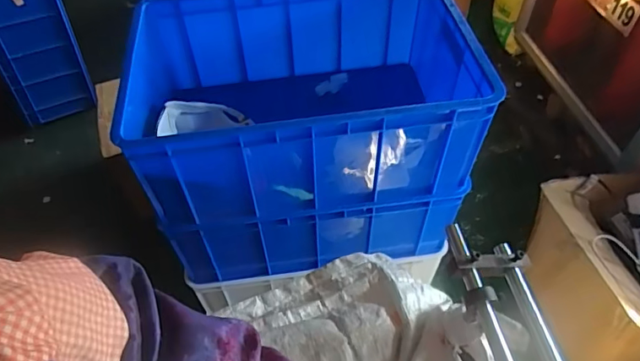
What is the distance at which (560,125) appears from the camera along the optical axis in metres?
1.664

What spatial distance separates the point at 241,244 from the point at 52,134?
127.7 cm

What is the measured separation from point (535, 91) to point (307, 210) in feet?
4.193

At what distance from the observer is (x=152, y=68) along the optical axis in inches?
41.75

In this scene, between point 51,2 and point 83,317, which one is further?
point 51,2

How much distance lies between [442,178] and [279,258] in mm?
414

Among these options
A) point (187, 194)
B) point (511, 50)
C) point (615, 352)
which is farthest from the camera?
point (511, 50)

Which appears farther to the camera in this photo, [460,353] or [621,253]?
[621,253]

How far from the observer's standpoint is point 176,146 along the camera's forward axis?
71.3cm

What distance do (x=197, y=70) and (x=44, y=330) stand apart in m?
0.935

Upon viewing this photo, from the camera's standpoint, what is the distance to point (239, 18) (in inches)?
39.57

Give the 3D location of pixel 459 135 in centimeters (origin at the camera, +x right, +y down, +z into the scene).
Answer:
(23.7, -7.7, 80.9)

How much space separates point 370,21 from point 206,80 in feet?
1.362

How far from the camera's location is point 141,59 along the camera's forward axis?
1037mm

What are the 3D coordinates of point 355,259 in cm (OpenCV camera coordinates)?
(5.1, 11.3, 69.3)

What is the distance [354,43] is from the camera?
43.69 inches

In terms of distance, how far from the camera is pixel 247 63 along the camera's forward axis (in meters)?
1.114

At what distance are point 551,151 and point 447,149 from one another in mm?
969

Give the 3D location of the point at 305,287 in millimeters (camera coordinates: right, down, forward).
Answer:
(-22, 151, 677)

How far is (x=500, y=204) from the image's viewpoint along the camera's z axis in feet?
5.099

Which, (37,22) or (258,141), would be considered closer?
(258,141)

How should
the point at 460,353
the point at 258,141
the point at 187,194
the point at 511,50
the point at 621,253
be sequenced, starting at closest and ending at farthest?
1. the point at 460,353
2. the point at 258,141
3. the point at 187,194
4. the point at 621,253
5. the point at 511,50

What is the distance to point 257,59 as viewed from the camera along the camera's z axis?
110.6cm
